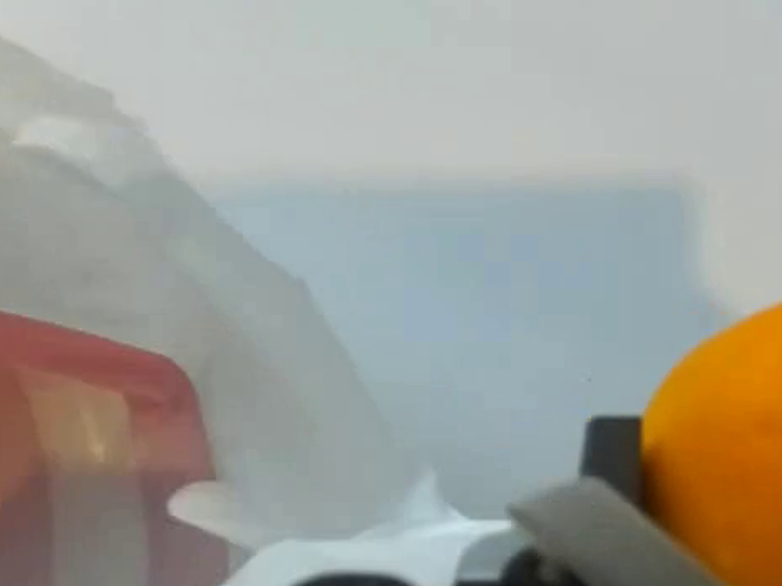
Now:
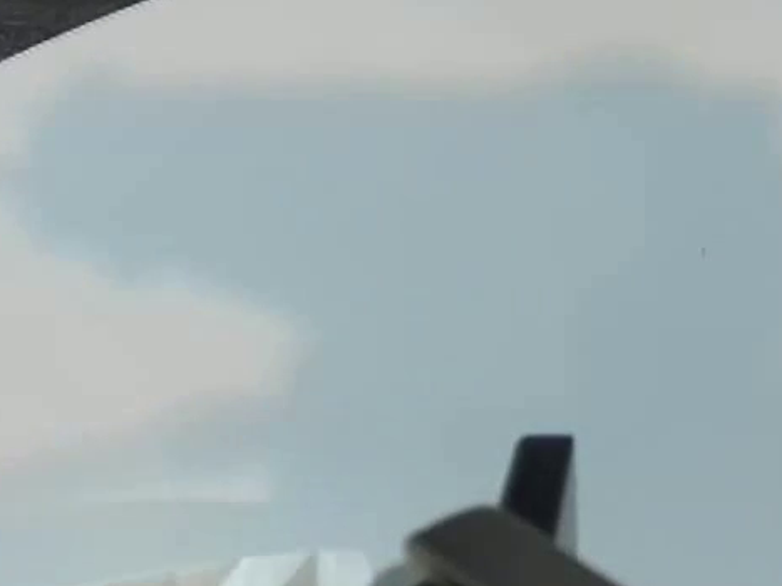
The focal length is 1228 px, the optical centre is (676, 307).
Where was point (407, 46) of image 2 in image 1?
out of view
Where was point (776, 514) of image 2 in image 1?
[367, 92]
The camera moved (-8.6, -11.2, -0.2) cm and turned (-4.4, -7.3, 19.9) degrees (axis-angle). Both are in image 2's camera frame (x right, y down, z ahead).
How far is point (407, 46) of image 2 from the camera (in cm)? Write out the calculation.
Match in image 1: out of view, so can't triangulate
Depth by eye: about 32.8 cm
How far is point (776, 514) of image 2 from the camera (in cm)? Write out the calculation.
Match in image 1: (367, 92)
Lens distortion: small
Without the rotation = (367, 92) rotated by (4.4, 7.3, -19.9) degrees = (454, 93)
Disparity in y = 93 - 514 = -421 px
Pixels from centre = 93 - 307 = -214 px
Depth = (focal length * move down - pixels from centre * move ahead) / disparity = (1228 * (-11.2) - (-214) * (-0.2)) / (-421) = (-13753.6 - 42.8) / (-421) = -13796.4 / (-421) = 32.8 cm
